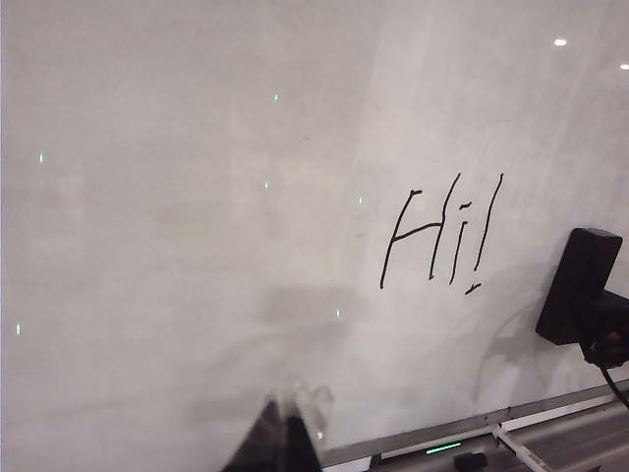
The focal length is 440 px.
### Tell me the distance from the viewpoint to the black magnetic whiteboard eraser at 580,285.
From where the picture was taken, the black magnetic whiteboard eraser at 580,285 is about 17.7 inches away.

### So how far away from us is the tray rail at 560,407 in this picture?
The photo places the tray rail at 560,407 at a depth of 22.5 inches.

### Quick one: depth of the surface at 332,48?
The photo places the surface at 332,48 at a depth of 10.8 inches.

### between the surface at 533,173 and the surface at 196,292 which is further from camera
In this photo, of the surface at 533,173 and the surface at 196,292, the more distant one is the surface at 533,173.

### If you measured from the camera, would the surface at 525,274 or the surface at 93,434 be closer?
For the surface at 525,274 versus the surface at 93,434, closer to the camera is the surface at 93,434.

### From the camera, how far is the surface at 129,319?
The z-distance from the camera to the surface at 129,319 is 11.2 inches.

